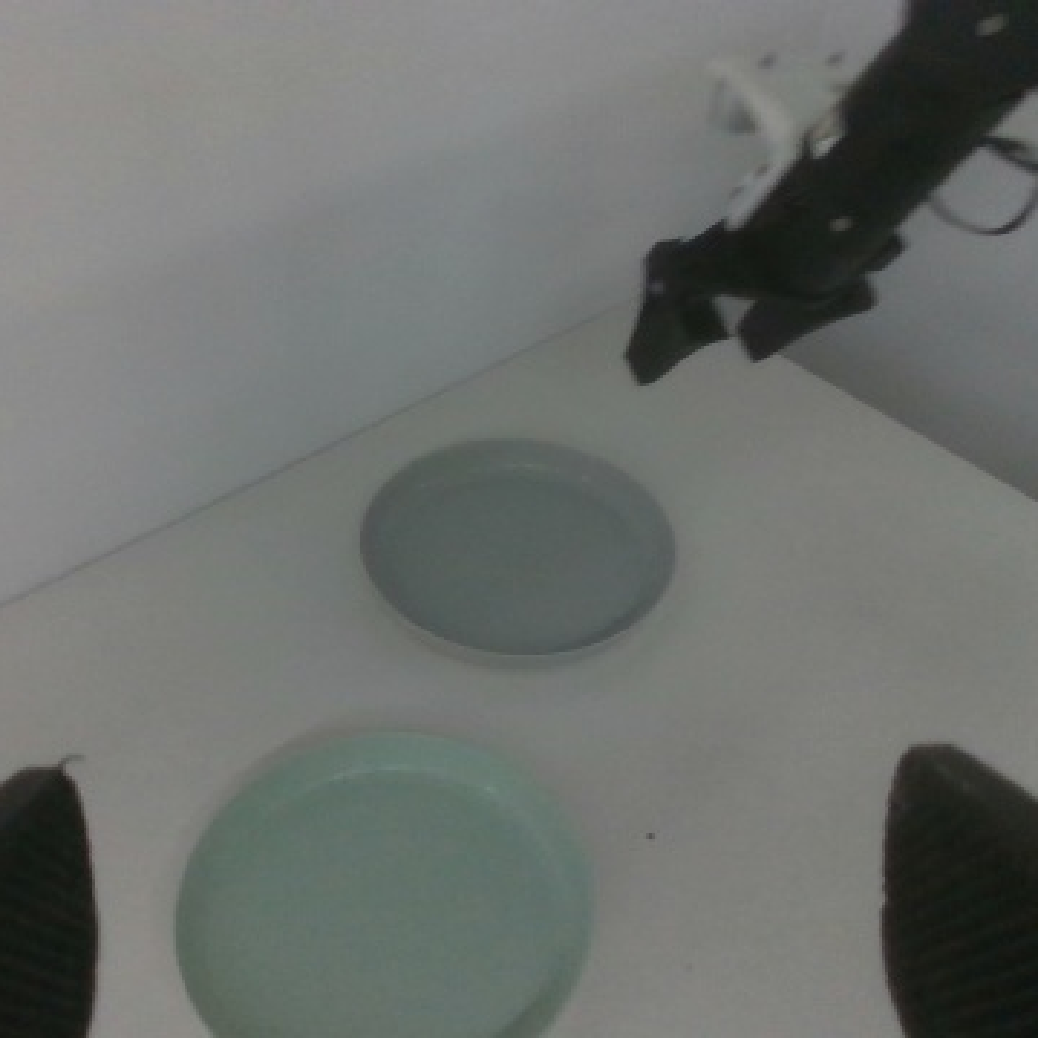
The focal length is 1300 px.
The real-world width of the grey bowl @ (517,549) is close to 18.2 centimeters.
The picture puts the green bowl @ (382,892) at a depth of 60.9 centimeters.
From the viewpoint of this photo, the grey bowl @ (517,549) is 77.2 centimeters away.
